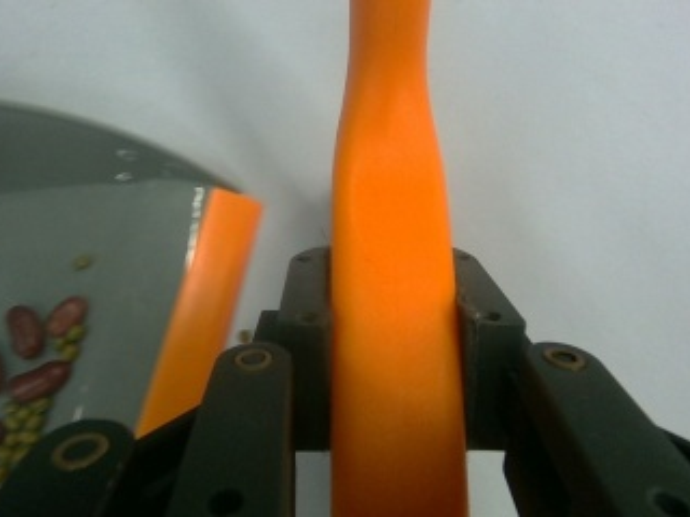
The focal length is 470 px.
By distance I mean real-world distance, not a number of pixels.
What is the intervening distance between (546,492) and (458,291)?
3.4cm

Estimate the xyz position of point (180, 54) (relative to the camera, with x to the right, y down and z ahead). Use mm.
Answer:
(-59, -73, 165)

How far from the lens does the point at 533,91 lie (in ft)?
0.570

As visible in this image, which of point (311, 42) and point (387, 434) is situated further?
point (311, 42)

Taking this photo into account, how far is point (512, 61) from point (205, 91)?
0.372 feet

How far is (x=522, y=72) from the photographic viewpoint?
17.5 cm

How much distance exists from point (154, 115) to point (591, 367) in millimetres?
151

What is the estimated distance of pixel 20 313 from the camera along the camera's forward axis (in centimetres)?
14.0

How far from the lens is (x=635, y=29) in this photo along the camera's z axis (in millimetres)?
185

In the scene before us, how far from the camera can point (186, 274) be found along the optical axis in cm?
14.7

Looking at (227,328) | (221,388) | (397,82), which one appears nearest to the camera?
(221,388)

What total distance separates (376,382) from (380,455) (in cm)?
1.1

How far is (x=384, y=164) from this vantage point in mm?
93

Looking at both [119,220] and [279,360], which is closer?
[279,360]

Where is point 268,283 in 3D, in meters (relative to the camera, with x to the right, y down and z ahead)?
(-0.024, 0.008, 0.149)

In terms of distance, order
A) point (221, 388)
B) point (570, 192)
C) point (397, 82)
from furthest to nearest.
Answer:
point (570, 192) → point (397, 82) → point (221, 388)

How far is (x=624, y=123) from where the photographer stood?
6.84 inches

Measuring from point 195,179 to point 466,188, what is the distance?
9.2 centimetres

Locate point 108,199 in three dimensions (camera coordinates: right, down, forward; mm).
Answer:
(-77, -19, 152)

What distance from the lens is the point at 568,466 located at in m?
0.055

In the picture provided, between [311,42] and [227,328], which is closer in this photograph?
[227,328]

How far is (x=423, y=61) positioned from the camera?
100 millimetres

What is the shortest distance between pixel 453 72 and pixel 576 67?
0.048 metres
